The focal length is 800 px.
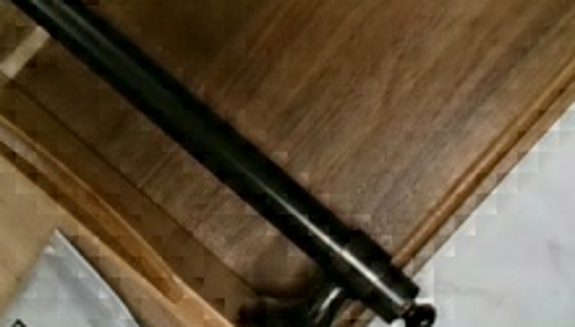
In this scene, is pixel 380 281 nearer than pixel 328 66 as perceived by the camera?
Yes

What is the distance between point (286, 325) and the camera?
329 mm

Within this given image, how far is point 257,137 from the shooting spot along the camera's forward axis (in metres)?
0.413

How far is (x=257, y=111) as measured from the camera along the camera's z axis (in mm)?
413

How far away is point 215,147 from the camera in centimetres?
34.5

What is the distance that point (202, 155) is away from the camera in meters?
0.348

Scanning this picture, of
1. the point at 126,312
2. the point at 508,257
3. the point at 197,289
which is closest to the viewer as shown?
the point at 197,289

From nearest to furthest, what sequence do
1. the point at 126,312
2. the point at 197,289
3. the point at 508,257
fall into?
the point at 197,289, the point at 126,312, the point at 508,257

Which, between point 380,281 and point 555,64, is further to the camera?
point 555,64

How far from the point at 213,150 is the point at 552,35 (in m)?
0.183

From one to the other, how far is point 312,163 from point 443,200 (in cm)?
6.8

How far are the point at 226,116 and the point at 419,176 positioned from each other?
10.3 centimetres

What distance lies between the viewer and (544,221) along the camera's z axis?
418 mm

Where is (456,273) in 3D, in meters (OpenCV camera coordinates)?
(0.087, 0.057, 0.421)

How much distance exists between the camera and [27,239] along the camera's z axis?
1.341 feet

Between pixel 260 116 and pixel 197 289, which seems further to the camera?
pixel 260 116

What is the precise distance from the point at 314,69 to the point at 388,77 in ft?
0.123

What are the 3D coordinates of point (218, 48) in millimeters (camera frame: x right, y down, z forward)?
(-36, -60, 415)

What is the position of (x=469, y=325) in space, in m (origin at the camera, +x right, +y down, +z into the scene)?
(0.093, 0.083, 0.420)

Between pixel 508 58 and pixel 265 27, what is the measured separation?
12.4cm

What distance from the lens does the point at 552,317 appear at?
41.7 centimetres

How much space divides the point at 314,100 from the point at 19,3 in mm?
149

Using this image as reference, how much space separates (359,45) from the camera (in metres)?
0.408
